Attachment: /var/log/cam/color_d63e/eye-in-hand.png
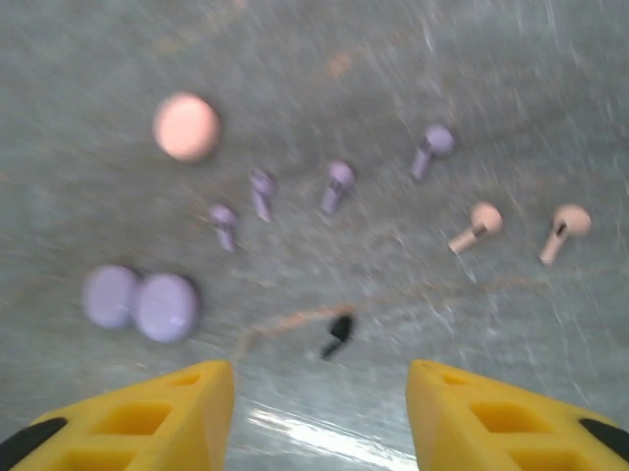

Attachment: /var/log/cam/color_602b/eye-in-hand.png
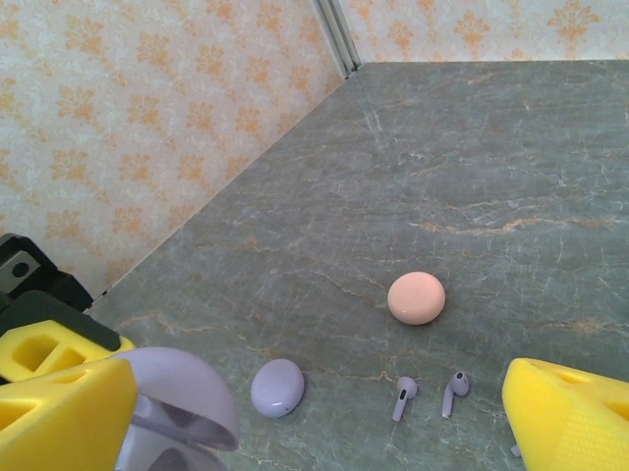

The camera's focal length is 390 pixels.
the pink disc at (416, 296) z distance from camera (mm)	326
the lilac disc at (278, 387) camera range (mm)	326
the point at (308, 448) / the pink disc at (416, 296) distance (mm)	149
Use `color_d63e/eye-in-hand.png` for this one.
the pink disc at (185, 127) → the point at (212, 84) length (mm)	47
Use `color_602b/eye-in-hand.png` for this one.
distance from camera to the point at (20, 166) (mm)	547
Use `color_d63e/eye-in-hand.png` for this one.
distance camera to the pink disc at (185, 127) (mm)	286
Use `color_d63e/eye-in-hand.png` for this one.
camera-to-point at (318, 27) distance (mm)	278
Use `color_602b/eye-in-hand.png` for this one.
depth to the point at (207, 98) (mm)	680
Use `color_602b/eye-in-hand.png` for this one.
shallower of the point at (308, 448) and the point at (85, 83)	point at (308, 448)
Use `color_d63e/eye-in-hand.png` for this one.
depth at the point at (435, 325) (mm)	224
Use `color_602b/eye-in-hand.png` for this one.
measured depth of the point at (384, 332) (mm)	340
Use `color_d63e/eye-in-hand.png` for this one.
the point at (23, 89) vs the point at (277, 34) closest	point at (277, 34)
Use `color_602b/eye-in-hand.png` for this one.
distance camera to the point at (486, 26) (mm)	562
